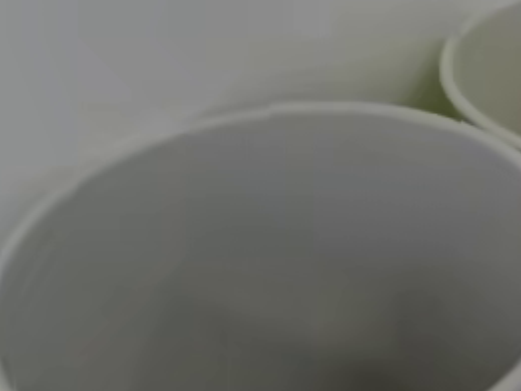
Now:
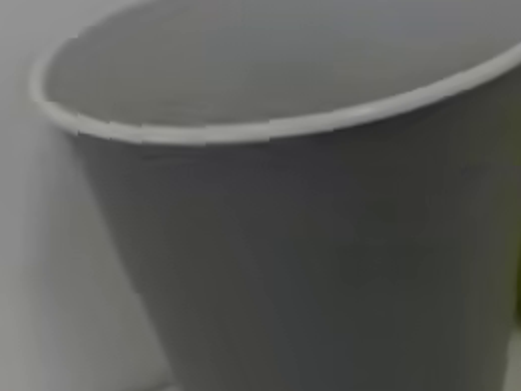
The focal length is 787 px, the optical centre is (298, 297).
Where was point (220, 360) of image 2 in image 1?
out of view
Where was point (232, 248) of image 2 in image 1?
out of view
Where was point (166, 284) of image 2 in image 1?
out of view
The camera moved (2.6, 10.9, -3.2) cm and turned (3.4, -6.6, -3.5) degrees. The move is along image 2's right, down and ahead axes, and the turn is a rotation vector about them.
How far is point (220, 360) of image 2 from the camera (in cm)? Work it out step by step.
Match in image 1: out of view, so can't triangulate
Estimated depth ≈ 31.8 cm
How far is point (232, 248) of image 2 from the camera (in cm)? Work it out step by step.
Match in image 1: out of view, so can't triangulate
Estimated depth ≈ 26.6 cm
